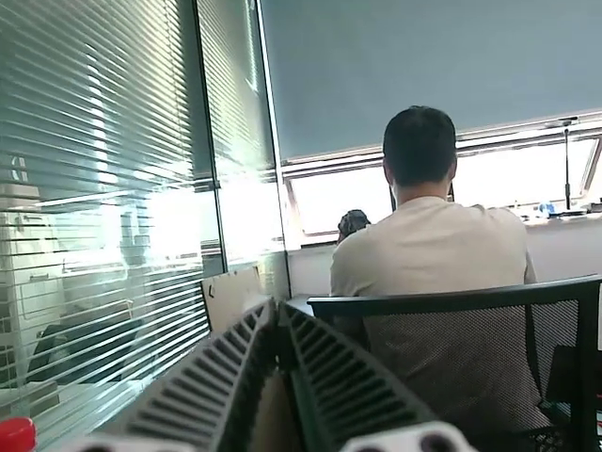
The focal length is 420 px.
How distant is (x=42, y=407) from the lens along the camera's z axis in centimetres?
66.2

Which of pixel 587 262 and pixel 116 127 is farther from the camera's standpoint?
pixel 587 262

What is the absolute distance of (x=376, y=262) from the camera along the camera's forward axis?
0.831 metres

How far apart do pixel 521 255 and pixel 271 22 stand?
1.658 meters

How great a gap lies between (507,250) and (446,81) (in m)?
1.295

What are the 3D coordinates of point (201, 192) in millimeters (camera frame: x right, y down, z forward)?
(-286, -94, 1212)

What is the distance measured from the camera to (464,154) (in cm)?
193.3

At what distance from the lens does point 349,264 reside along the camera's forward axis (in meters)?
0.870

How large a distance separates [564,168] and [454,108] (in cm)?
54.2

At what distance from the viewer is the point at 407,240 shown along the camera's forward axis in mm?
825

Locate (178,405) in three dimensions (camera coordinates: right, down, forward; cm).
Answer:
(-2.6, 3.7, 8.8)

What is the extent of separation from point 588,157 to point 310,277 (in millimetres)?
1322

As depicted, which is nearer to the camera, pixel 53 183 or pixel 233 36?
pixel 53 183

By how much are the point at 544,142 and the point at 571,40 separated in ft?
1.409

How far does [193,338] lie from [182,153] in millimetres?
484

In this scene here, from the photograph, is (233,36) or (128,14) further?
(233,36)

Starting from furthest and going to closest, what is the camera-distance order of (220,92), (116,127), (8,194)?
(220,92), (116,127), (8,194)

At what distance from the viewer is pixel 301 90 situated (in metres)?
2.004

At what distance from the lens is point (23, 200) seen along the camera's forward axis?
0.636 metres

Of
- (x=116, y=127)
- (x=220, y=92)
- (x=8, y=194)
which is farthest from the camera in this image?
(x=220, y=92)

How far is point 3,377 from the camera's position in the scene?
599mm

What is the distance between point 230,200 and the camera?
1421mm

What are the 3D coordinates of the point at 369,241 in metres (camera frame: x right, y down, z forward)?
(0.135, 0.032, 0.854)
